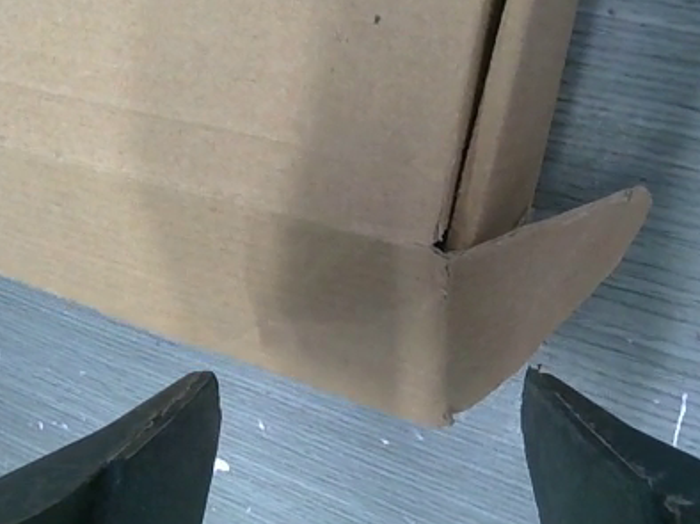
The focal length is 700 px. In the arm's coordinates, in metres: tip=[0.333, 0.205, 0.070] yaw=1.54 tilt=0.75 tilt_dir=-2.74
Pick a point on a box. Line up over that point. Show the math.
Box: pixel (231, 105)
Spot straight below the gripper: (364, 382)
Offset right in the image ≈ -0.021 m
Offset up in the image ≈ 0.056 m
Image right, in the arm's axes = (cos(yaw), sin(yaw)) = (cos(1.54), sin(1.54)) = (0.031, 1.000)
Image up, in the arm's axes = (-sin(yaw), cos(yaw)) = (-1.000, 0.031)
Move = offset right · image right + offset up · image up = -0.021 · (0.031, 1.000) + 0.056 · (-1.000, 0.031) = (-0.057, -0.019) m
Target = tip + move = (0.333, 0.205) + (-0.057, -0.019) = (0.276, 0.186) m
Length of the move = √((-0.057)² + (-0.019)²) = 0.060 m
Lined up before moving (within 0.02 m)? 0.060 ≥ 0.02, so no
